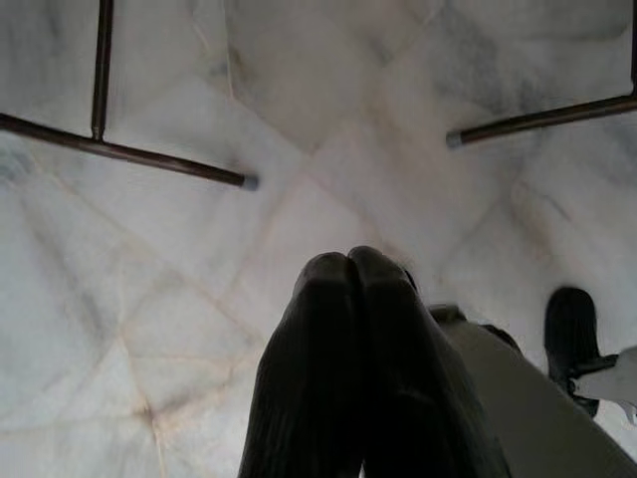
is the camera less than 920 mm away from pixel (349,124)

Yes

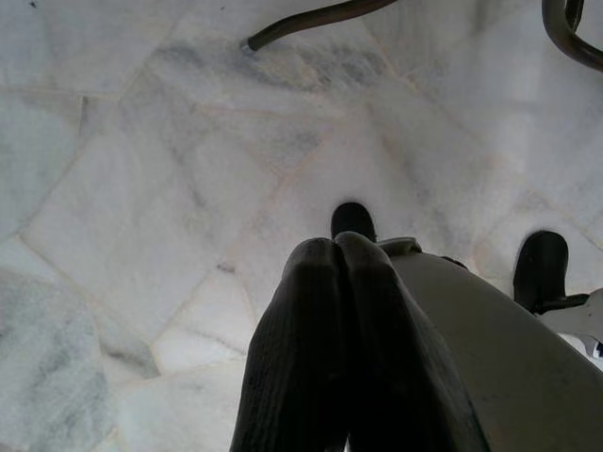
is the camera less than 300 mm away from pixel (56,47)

No

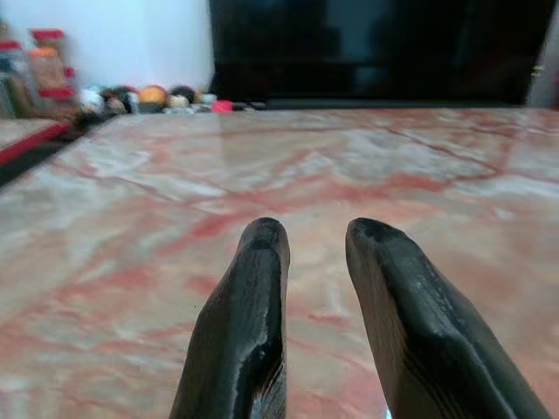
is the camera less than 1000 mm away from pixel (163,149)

Yes

